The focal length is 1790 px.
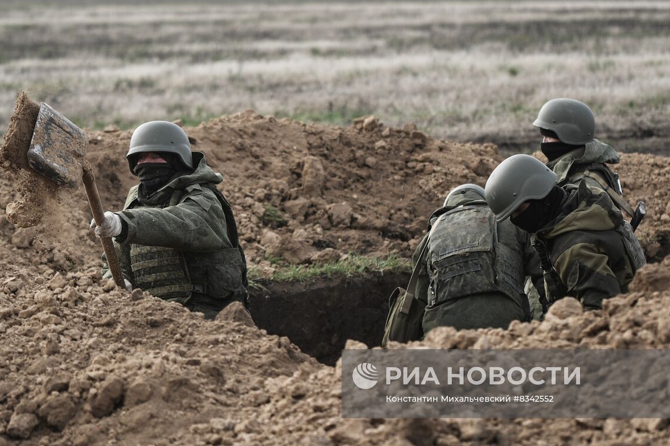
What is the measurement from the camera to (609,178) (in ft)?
44.4

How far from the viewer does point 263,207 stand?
58.0ft

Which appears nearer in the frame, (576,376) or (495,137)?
(576,376)

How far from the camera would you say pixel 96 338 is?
978 cm

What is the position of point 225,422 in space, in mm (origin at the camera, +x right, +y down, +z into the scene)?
(-492, 894, 8027)

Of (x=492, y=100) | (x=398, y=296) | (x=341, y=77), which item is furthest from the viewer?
(x=341, y=77)

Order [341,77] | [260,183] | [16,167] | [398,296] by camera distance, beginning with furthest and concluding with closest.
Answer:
[341,77] > [260,183] > [398,296] > [16,167]

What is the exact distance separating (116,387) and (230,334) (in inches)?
68.8

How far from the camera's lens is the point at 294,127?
20336mm

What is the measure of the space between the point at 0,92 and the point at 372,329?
27.6 metres

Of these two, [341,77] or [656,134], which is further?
[341,77]

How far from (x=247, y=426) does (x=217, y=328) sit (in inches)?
95.1

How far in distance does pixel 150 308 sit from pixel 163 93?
30.8 metres

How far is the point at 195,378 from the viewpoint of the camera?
878 centimetres

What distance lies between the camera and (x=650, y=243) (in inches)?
675

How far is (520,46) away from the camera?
63.4 metres

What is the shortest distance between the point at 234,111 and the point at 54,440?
2607 centimetres

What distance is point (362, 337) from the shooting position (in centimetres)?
1698

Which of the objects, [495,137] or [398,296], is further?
[495,137]

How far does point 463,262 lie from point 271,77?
3629 cm

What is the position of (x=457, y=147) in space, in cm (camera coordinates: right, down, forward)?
(141, -87, 2063)

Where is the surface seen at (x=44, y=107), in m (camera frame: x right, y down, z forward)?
(-1.62, -0.65, 9.95)

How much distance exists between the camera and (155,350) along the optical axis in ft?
31.5
